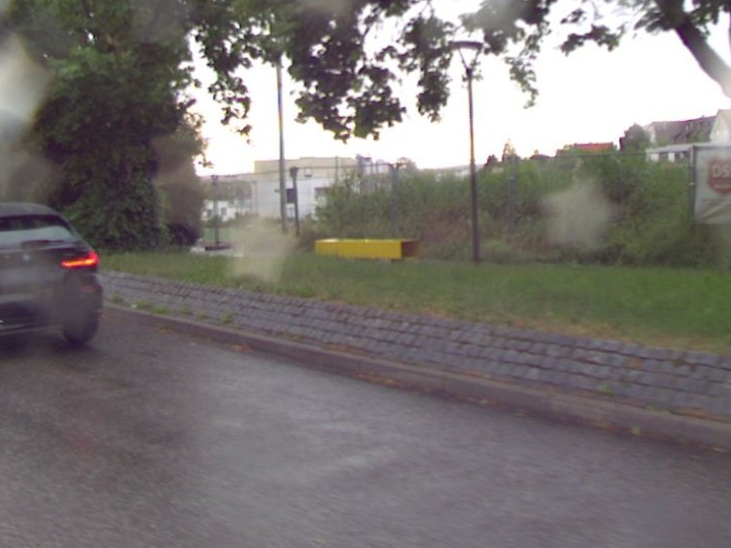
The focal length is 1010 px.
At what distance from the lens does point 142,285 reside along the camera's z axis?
928cm

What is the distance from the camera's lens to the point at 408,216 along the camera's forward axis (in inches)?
907

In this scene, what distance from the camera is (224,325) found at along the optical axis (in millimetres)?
10741

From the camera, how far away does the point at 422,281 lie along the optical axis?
37.0ft

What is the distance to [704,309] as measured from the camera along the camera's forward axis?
7.95 meters

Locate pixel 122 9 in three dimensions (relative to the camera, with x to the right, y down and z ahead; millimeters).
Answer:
(-3873, -4100, 15858)

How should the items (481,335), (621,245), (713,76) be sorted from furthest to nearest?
(621,245)
(713,76)
(481,335)

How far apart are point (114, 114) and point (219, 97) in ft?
5.81

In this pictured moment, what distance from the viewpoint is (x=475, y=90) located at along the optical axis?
1334 centimetres

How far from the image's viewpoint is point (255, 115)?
1534 cm

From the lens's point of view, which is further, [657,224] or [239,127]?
[657,224]

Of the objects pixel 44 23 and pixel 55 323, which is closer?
pixel 55 323

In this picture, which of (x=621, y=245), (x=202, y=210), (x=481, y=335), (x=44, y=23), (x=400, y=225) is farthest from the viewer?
(x=400, y=225)

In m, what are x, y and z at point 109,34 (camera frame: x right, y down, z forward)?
(-4.40, -4.00, 17.10)

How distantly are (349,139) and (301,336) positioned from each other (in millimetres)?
2386

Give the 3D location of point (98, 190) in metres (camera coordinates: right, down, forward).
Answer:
(-4.76, -1.45, 18.01)

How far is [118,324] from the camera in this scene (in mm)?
8860

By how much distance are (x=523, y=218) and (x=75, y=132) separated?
8.88 metres

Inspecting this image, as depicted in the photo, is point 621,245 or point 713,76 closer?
point 713,76

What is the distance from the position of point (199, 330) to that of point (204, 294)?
112 cm

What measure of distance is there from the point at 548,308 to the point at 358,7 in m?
3.96

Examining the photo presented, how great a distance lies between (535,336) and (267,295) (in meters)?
4.01

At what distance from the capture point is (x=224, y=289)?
11.8 meters
